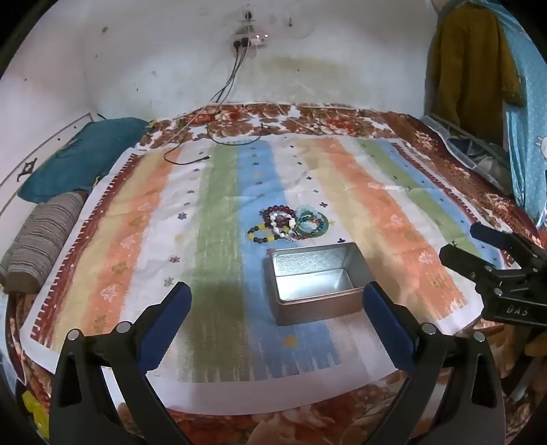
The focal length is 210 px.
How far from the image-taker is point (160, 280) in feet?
1.058

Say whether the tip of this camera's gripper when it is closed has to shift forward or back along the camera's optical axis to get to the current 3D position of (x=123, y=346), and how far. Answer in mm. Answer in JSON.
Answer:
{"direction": "back", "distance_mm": 78}

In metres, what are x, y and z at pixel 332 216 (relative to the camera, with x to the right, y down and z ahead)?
(0.126, -0.022, 0.468)

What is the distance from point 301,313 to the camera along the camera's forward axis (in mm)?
262

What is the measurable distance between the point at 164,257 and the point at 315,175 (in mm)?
451

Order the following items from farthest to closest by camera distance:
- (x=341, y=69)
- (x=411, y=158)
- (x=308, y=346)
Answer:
1. (x=341, y=69)
2. (x=411, y=158)
3. (x=308, y=346)

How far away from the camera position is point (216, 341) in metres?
0.255

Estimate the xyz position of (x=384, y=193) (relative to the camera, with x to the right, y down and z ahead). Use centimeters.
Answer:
(31.1, -9.4, 54.9)

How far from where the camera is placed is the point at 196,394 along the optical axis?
18.9cm

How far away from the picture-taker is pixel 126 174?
608 millimetres

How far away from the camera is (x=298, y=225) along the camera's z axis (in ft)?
1.460

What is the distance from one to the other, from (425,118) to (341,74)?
65.8 cm

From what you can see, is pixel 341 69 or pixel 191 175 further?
pixel 341 69

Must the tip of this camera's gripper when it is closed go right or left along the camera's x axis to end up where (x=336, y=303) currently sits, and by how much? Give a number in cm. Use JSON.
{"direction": "right", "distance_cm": 8.0}

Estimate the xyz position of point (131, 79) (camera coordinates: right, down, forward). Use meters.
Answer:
(-0.789, -0.792, 0.716)

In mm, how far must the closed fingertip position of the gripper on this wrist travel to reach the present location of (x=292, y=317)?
165

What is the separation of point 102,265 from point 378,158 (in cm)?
94.4

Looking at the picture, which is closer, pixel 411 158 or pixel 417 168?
pixel 417 168

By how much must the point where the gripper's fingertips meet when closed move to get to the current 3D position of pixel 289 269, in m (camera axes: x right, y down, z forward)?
(0.020, 0.036, 0.211)

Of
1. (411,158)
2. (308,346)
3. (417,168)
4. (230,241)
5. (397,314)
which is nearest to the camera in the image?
(397,314)

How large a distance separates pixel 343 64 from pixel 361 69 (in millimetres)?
112

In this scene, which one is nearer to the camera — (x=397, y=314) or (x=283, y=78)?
(x=397, y=314)

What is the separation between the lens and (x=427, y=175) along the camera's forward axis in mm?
686

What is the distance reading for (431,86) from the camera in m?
0.863

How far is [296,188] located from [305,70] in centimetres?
78.9

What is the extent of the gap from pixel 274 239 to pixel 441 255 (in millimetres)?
319

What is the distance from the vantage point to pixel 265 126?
87.7cm
